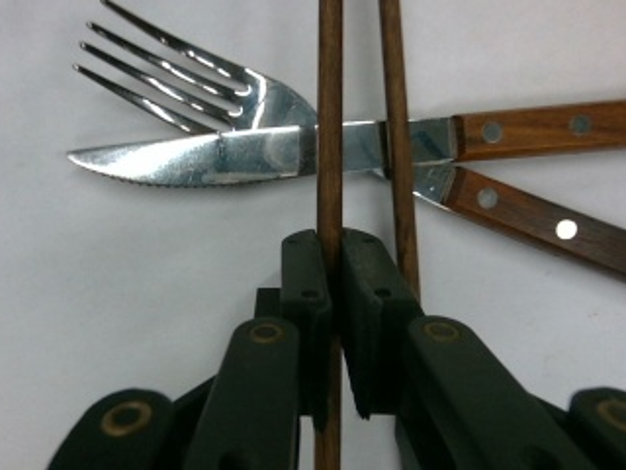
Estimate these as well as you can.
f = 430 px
distance camera the knife seen at (x=202, y=157)
A rough figure will do. -> It's about 12 cm away.
distance camera the surface at (x=392, y=351)
A rough figure will do. -> It's about 8 cm away.
distance camera the surface at (x=417, y=63)
A rough figure will do. -> It's about 13 cm away.
distance camera the surface at (x=94, y=214)
A rough figure will do. -> It's about 12 cm away.
distance camera the surface at (x=497, y=163)
A rough figure will do. -> It's about 14 cm away.
